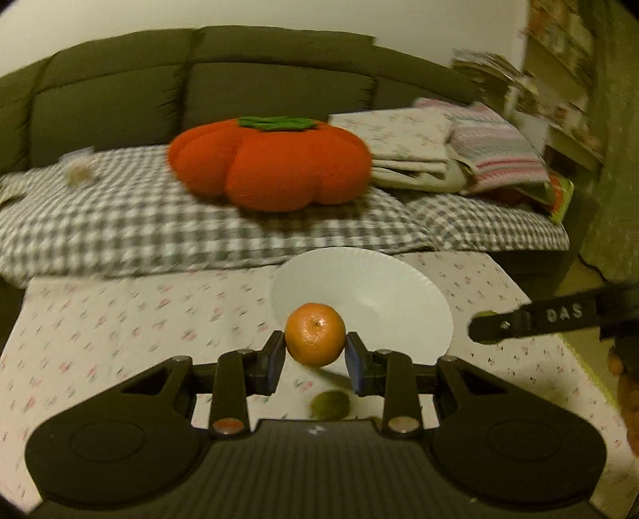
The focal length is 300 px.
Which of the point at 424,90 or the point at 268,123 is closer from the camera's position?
the point at 268,123

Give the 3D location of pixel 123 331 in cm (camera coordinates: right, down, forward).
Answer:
(-22.4, 7.2, 28.9)

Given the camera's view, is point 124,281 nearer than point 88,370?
No

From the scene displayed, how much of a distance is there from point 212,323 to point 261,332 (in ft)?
0.19

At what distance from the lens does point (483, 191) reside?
661 millimetres

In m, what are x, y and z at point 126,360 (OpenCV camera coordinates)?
(-0.202, 0.098, 0.259)

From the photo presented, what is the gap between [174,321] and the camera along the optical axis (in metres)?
0.32

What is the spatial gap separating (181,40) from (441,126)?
2.745 ft

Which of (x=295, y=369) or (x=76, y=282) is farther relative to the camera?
(x=76, y=282)

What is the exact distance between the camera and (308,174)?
405mm

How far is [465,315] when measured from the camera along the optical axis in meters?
0.39

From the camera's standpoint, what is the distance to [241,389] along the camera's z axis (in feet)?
0.26

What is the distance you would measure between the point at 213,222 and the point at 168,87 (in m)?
0.62

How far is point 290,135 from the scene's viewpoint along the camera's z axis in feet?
1.43

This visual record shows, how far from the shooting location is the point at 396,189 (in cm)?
71.0

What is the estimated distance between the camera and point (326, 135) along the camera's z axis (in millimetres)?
455

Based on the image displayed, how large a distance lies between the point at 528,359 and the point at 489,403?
370mm

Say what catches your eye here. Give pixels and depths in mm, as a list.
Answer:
- white ribbed bowl (383, 288): 388 mm
- orange mandarin (316, 334): 146 mm
- checked blanket (160, 224): 379 mm
- green fruit (330, 405): 253 mm
- red pumpkin-shaped cushion (272, 164): 385 mm
